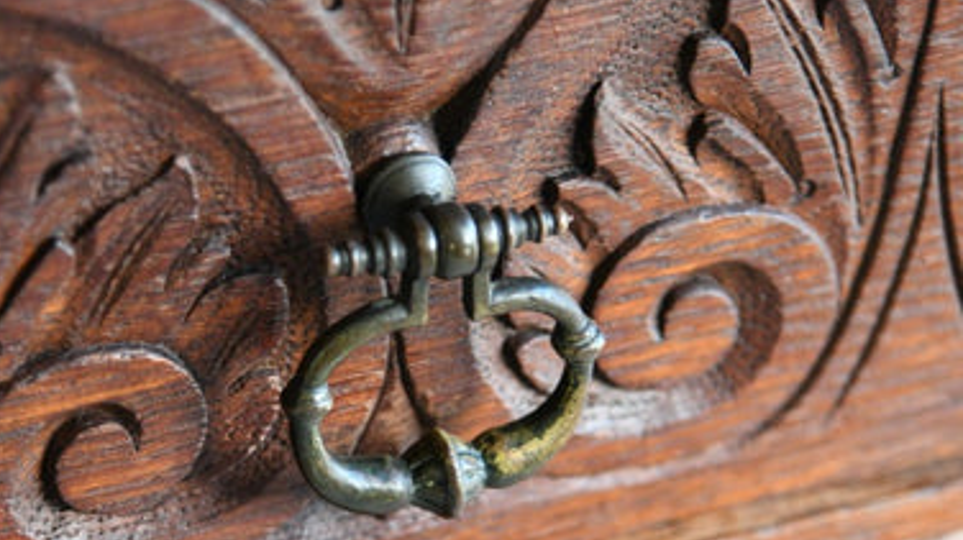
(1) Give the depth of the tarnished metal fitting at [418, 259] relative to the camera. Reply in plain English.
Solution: The tarnished metal fitting at [418, 259] sits about 41 cm away.
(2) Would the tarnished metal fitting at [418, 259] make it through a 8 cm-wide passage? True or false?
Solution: true
